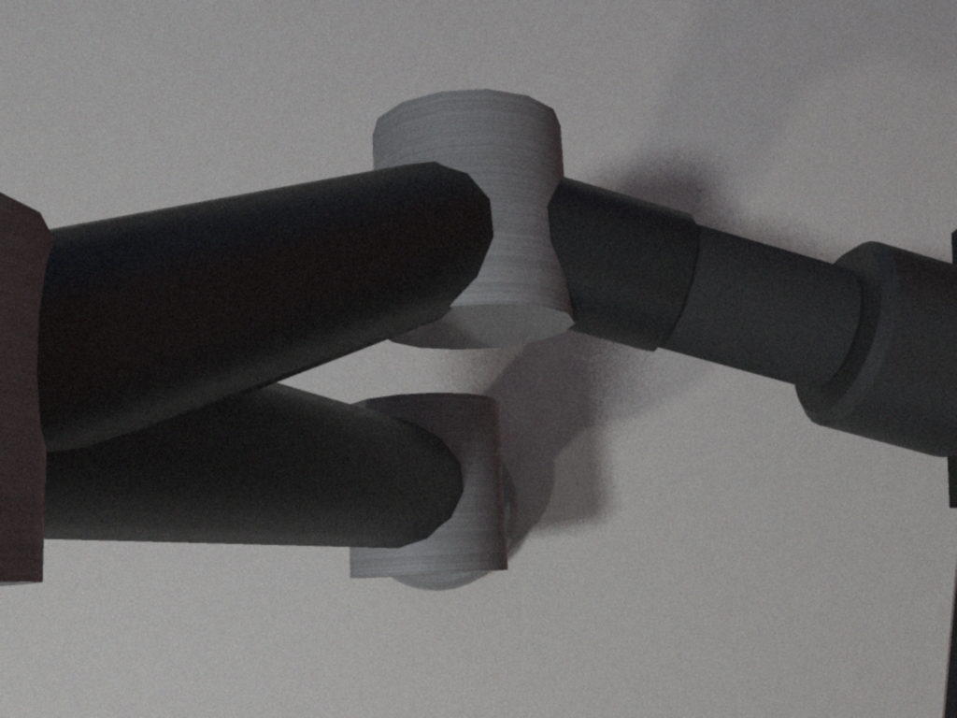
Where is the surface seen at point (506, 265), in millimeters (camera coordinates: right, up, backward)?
(8, 28, -327)

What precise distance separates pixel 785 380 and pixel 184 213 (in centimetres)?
21.7

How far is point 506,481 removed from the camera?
0.56 m

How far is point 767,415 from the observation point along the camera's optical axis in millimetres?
597

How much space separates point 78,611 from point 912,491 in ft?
1.49

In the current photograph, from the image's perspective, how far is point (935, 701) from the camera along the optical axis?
1.858 ft

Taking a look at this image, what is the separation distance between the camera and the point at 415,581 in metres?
0.55

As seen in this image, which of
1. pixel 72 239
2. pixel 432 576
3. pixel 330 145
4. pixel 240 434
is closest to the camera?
pixel 72 239

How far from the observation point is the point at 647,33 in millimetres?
644

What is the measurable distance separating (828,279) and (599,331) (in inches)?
3.08

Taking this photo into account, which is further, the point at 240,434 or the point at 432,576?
the point at 432,576

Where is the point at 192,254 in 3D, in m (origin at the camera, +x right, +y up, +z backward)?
(-0.063, 0.023, -0.239)

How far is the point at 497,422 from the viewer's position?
44.7 centimetres

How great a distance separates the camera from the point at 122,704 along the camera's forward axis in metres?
0.57

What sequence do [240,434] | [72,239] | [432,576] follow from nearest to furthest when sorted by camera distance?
[72,239] → [240,434] → [432,576]

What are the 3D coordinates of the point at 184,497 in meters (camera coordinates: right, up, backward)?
(-0.070, -0.033, -0.258)

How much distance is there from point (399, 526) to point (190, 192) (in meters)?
0.32

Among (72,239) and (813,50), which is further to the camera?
(813,50)

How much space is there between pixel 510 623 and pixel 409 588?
57mm

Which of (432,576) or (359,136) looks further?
(359,136)

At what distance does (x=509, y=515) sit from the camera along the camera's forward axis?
551mm

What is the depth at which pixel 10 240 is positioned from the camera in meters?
0.20

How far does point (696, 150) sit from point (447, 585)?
0.943 feet
